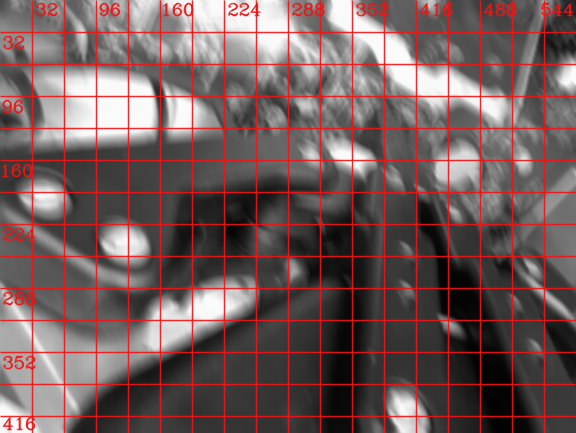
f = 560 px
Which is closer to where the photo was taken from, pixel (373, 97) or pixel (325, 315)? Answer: pixel (325, 315)
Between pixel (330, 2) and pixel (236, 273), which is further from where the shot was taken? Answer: pixel (330, 2)
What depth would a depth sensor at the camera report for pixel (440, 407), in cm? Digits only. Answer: 7
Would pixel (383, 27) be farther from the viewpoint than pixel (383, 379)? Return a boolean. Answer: True
